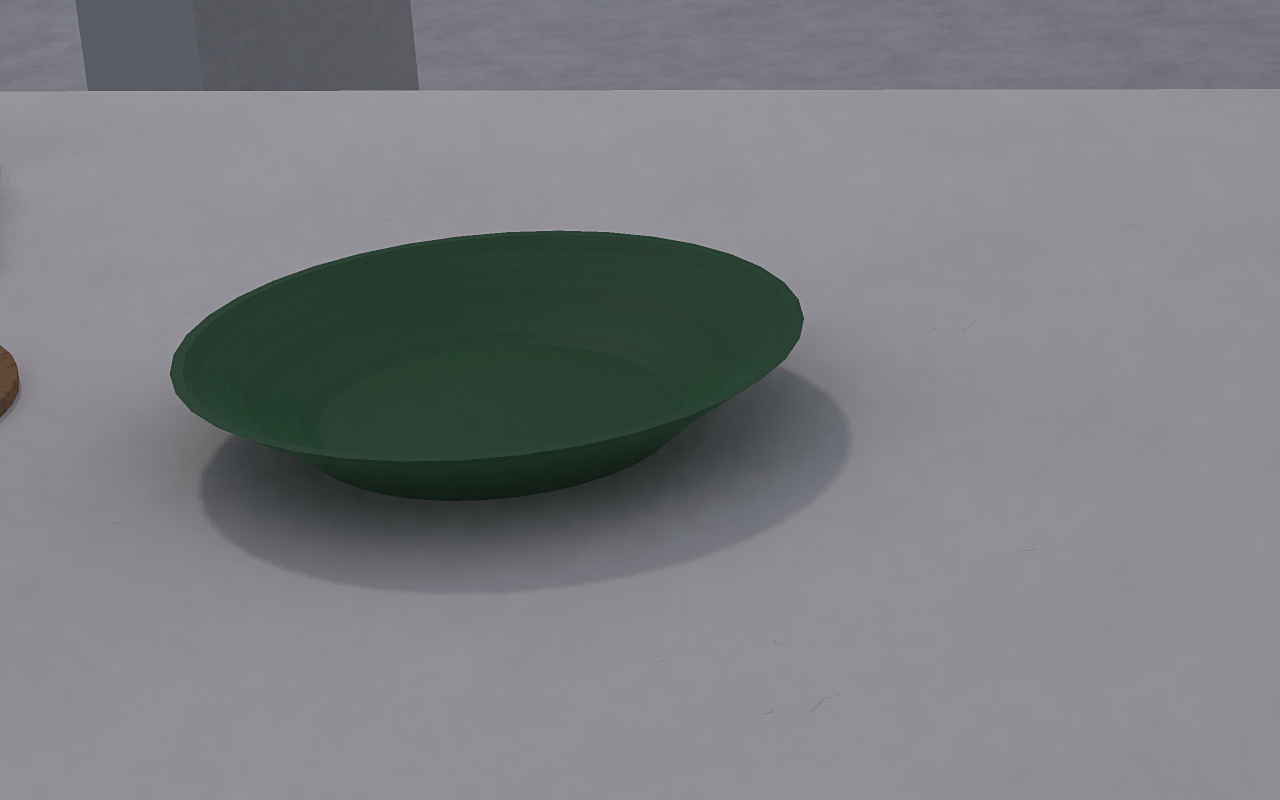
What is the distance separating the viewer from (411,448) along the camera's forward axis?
2.734 ft

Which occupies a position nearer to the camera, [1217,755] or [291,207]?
[1217,755]

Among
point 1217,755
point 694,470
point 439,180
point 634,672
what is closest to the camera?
point 1217,755

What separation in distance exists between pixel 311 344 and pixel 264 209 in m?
0.152

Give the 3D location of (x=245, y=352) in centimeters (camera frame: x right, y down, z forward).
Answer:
(-9.9, -1.2, 86.6)

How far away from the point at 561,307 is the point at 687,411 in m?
0.116

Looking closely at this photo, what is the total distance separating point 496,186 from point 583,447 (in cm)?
26.3

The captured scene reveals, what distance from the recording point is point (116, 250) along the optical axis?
3.282ft

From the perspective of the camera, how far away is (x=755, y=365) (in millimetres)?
826

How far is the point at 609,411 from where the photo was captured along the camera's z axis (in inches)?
33.31

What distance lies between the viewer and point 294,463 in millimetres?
841

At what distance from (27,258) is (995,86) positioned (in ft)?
10.235

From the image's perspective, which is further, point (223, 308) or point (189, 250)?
point (189, 250)

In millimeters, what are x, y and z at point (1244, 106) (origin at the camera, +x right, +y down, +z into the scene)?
(184, -89, 1049)

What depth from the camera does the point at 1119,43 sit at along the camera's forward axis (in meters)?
4.171

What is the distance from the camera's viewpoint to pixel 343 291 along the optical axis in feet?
2.948

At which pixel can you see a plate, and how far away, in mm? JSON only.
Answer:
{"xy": [488, 359], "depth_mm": 885}

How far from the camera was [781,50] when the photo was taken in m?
4.249
